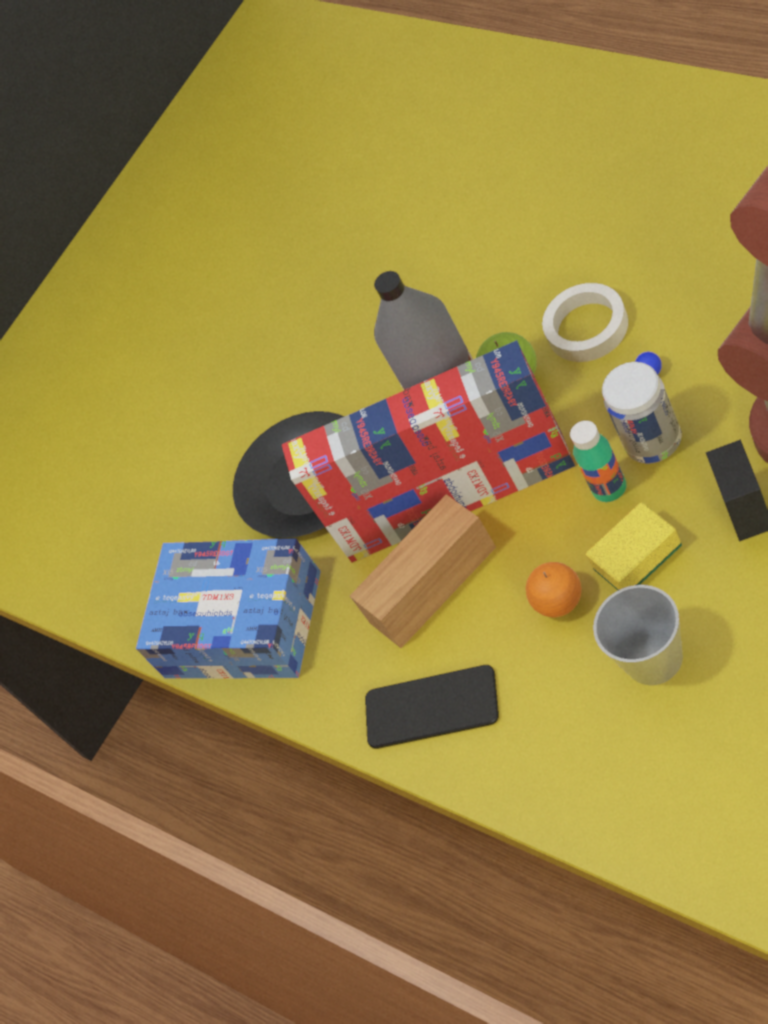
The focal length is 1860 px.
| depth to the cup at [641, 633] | 2.04 meters. |
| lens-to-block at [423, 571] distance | 2.11 meters. |
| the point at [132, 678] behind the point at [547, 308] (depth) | 0.82 meters. |
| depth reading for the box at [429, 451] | 2.11 meters. |
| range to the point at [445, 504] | 2.15 meters. |
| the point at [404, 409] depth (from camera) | 2.08 meters. |
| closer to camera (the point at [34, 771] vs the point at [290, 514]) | The point at [34, 771]. |
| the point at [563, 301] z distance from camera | 2.31 meters. |
